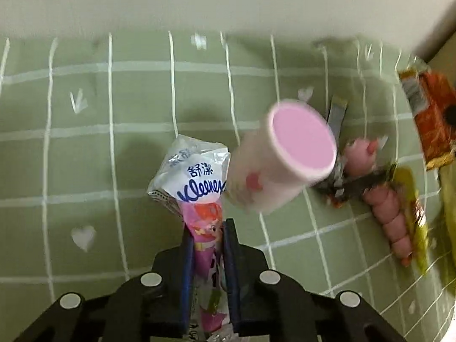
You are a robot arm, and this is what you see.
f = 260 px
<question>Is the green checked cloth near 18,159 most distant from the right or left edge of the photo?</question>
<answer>right</answer>
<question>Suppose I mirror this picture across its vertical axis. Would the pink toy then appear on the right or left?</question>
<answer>left</answer>
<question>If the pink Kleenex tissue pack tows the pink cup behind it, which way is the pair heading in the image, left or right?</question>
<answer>left</answer>
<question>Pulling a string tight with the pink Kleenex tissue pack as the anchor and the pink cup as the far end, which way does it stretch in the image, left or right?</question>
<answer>right</answer>
